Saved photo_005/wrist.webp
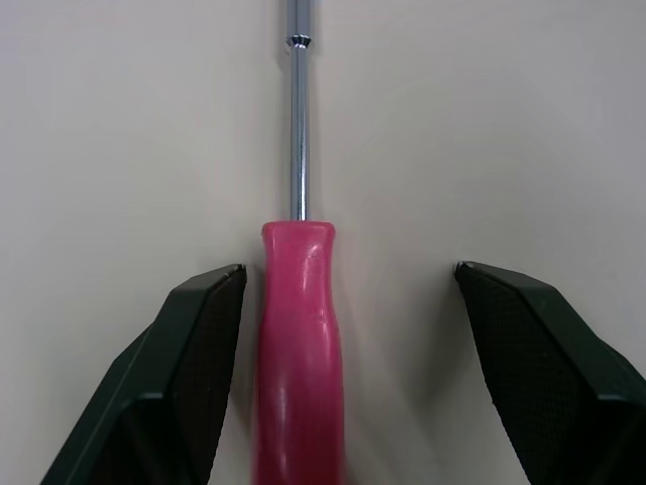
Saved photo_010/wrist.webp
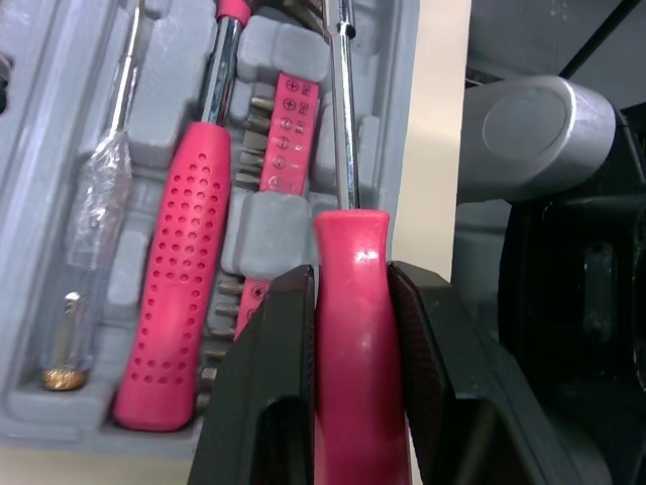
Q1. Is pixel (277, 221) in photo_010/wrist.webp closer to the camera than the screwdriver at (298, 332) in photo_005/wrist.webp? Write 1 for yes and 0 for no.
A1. 0

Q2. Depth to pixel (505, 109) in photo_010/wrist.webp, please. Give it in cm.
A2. About 29.0 cm

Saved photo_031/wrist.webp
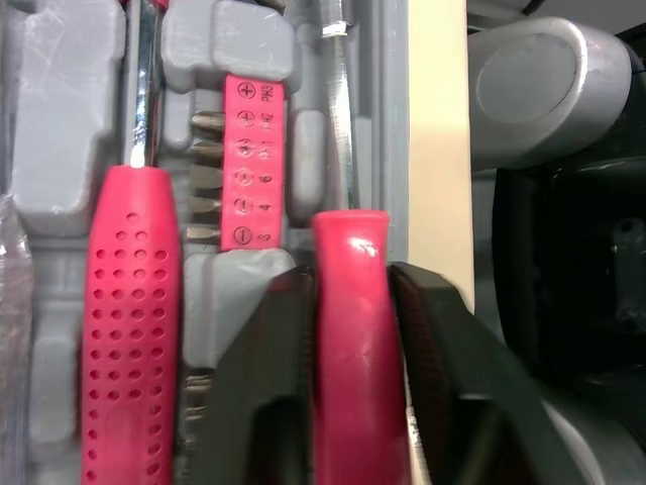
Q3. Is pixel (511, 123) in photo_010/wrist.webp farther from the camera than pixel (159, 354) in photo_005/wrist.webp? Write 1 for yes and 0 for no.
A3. 1

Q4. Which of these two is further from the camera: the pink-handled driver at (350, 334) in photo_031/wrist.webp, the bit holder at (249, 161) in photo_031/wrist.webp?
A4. The bit holder

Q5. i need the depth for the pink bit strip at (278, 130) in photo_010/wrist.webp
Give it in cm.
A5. About 14.7 cm

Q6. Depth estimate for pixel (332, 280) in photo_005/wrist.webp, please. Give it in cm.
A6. About 10.0 cm

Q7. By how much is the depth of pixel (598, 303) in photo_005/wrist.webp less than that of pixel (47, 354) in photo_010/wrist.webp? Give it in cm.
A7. 3.3 cm

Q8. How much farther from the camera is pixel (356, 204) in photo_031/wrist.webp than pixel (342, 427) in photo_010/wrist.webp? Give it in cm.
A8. 3.3 cm

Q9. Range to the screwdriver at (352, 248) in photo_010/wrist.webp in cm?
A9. About 8.9 cm

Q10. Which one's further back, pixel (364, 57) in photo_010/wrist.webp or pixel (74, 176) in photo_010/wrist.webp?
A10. Pixel (364, 57) in photo_010/wrist.webp

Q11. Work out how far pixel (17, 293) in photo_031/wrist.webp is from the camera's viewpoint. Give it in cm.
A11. About 9.1 cm

